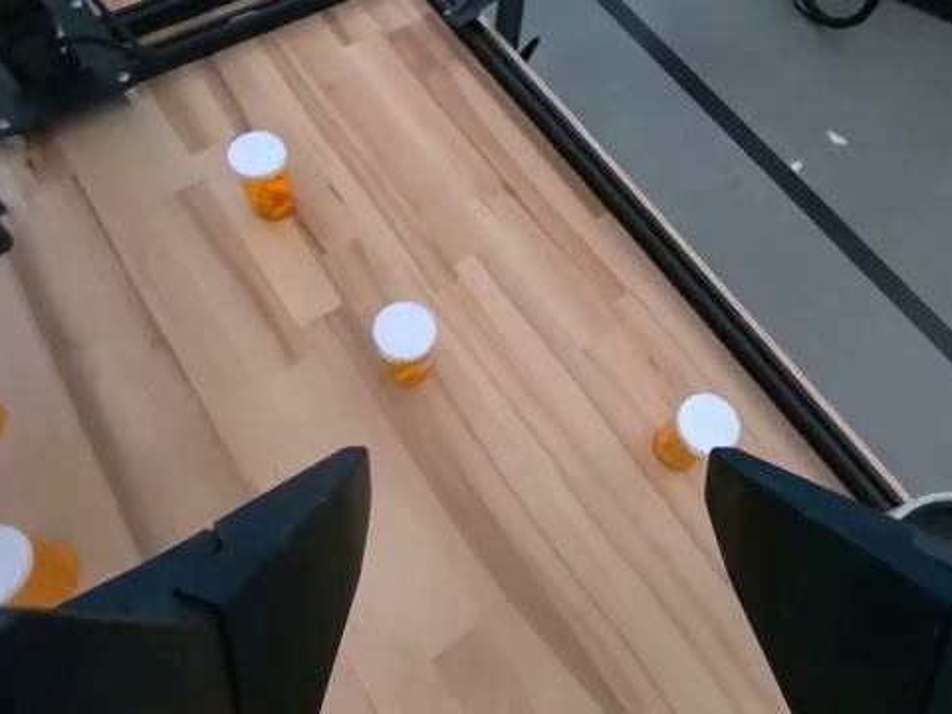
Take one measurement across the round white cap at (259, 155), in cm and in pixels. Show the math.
True span ≈ 4.5 cm
Edge pixels: (229, 155), (286, 155)
Span in pixels = 286 - 229 = 57 px
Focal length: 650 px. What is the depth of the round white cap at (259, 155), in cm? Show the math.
Depth = focal length · true span / span in pixels = 650 · 4.5 / 57 = 51.3 cm
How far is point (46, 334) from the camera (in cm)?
50.9
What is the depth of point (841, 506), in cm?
8.2
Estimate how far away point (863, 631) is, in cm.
7.0
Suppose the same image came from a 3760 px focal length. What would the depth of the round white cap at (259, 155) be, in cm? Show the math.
Depth = focal length · true span / span in pixels = 3760 · 4.5 / 57 = 296.8 cm
